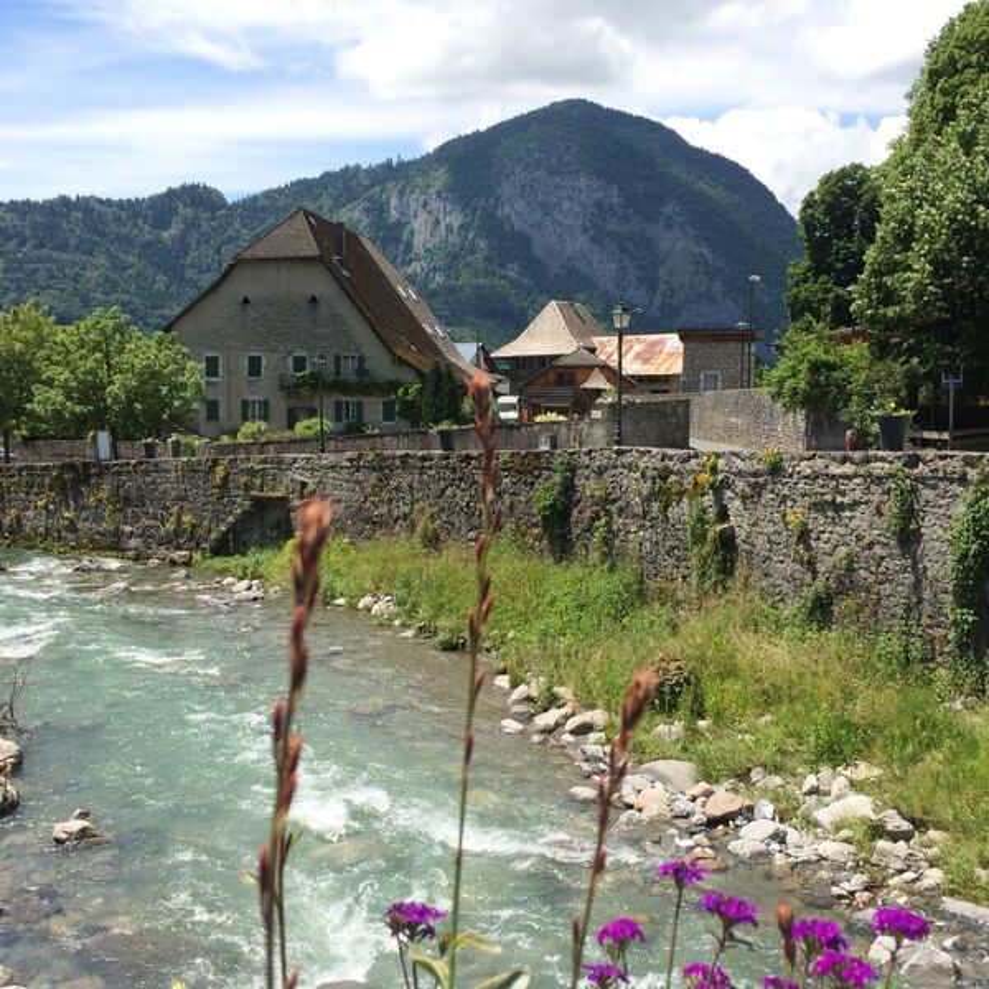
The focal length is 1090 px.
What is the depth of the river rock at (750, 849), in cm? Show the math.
Edge pixels: (726, 848), (768, 848)
Real size ≈ 39.4 cm
Apparent size = 768 − 726 = 42 px
Depth = focal length × real size ÷ apparent size = 1090 × 39.4 ÷ 42 = 1022.5 cm
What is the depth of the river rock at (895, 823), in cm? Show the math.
Edge pixels: (880, 813), (910, 839)
Real size ≈ 37.1 cm
Apparent size = √((910 − 880)² + (839 − 813)²) = 40 px
Depth = focal length × real size ÷ apparent size = 1090 × 37.1 ÷ 40 = 1011.0 cm
